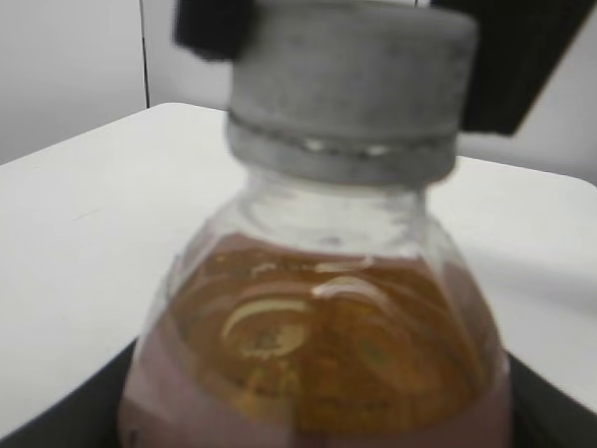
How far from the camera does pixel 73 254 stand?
1.157 feet

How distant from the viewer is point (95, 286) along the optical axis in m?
0.324

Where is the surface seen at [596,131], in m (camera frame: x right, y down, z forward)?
(0.297, -0.092, 0.501)

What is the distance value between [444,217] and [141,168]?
28.5 cm

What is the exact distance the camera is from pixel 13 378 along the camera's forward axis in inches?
10.15

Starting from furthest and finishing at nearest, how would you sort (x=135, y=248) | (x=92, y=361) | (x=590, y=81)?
(x=590, y=81) → (x=135, y=248) → (x=92, y=361)

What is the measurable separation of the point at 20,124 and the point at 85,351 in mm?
369

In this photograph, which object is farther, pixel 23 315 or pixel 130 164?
pixel 130 164

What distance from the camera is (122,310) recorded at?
12.05 inches

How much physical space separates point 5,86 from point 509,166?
533mm

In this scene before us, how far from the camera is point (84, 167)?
47.2 centimetres

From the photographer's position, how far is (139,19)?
0.630 m

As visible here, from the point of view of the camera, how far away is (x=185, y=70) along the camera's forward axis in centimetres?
64.4

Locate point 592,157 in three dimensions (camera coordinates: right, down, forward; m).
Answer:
(0.300, -0.068, 0.513)

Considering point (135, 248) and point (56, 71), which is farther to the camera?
point (56, 71)

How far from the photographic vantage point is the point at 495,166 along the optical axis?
1.758 ft

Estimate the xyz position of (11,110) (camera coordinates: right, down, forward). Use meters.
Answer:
(-0.302, -0.120, 0.528)

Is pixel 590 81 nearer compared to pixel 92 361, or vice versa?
pixel 92 361

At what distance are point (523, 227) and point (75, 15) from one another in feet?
1.684

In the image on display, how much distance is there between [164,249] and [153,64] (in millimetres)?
384

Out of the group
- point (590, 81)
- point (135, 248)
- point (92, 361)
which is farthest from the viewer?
point (590, 81)

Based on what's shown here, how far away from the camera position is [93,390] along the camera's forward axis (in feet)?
0.278

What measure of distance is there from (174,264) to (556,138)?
1.341 ft
